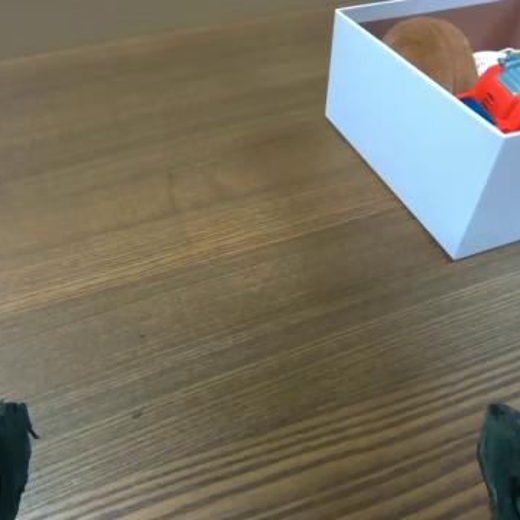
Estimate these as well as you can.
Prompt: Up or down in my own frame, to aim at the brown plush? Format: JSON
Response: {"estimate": "up"}

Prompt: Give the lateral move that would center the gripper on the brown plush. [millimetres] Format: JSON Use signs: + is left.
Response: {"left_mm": -117}

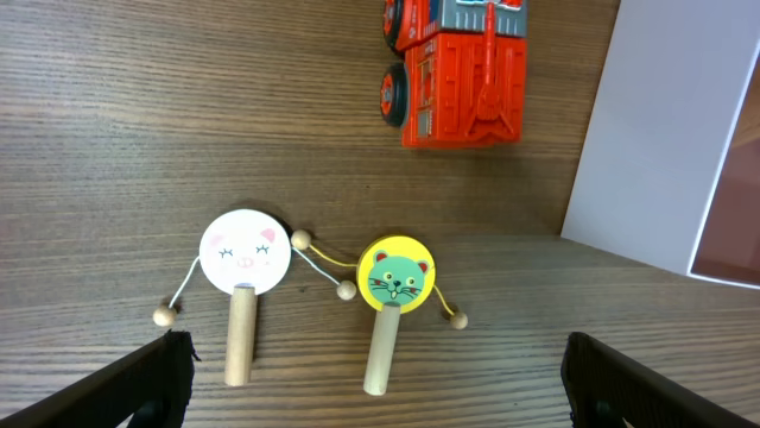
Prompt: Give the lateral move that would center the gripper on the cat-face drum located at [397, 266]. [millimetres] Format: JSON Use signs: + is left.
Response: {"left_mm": -11}

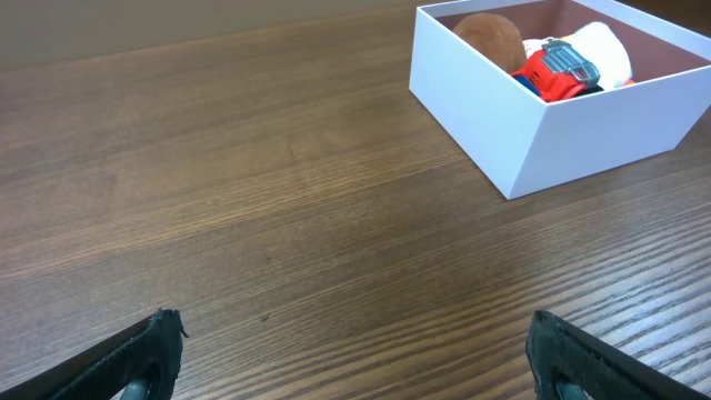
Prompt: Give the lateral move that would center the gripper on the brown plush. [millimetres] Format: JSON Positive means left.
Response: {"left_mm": -117}

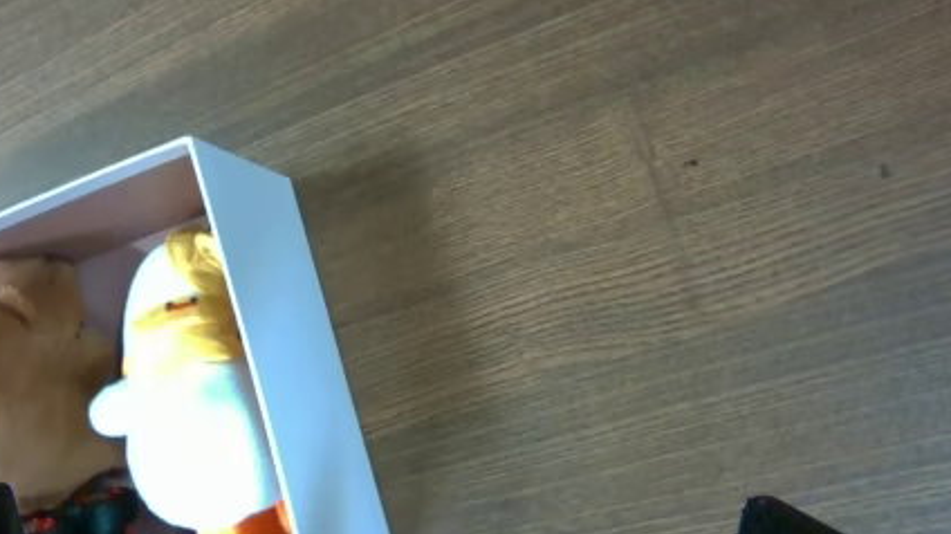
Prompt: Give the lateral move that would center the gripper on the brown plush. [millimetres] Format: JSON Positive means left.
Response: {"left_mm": 155}

